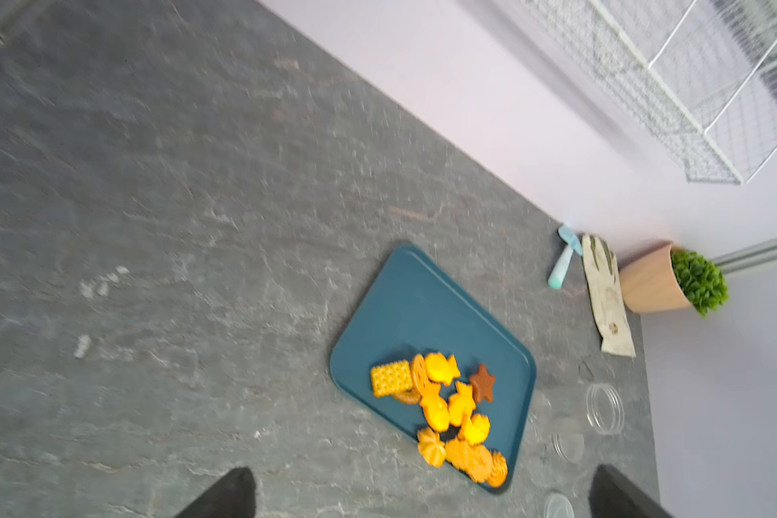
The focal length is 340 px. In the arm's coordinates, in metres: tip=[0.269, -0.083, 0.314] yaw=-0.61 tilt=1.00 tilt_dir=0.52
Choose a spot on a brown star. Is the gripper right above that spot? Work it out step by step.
Brown star: at (481, 381)
Spot straight below the gripper: (245, 459)
Offset right in the picture: about 0.286 m
Offset up in the picture: about 0.088 m
Picture right, in the arm's axes = (cos(yaw), sin(yaw)) = (cos(-0.61), sin(-0.61)) = (0.820, -0.573)
Picture up, in the arm's axes = (-sin(yaw), cos(yaw)) = (0.573, 0.820)
Move = offset right * picture right + offset up * picture up = 0.286 * (0.820, -0.573) + 0.088 * (0.573, 0.820) = (0.285, -0.092) m
Goal = tip + move = (0.269, -0.083) + (0.285, -0.092) = (0.554, -0.175) m
Length of the move = sqrt(0.285^2 + (-0.092)^2) = 0.299 m
Lined up (within 0.02 m)? 0.299 >= 0.02, so no
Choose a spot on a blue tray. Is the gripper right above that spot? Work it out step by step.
Blue tray: at (418, 314)
Spot straight below the gripper: (245, 459)
Offset right in the picture: about 0.190 m
Offset up in the picture: about 0.168 m
Picture right, in the arm's axes = (cos(yaw), sin(yaw)) = (cos(-0.61), sin(-0.61)) = (0.820, -0.573)
Picture up, in the arm's axes = (-sin(yaw), cos(yaw)) = (0.573, 0.820)
Move = offset right * picture right + offset up * picture up = 0.190 * (0.820, -0.573) + 0.168 * (0.573, 0.820) = (0.252, 0.029) m
Goal = tip + move = (0.269, -0.083) + (0.252, 0.029) = (0.521, -0.054) m
Length of the move = sqrt(0.252^2 + 0.029^2) = 0.254 m
Lined up (within 0.02 m)? 0.254 >= 0.02, so no
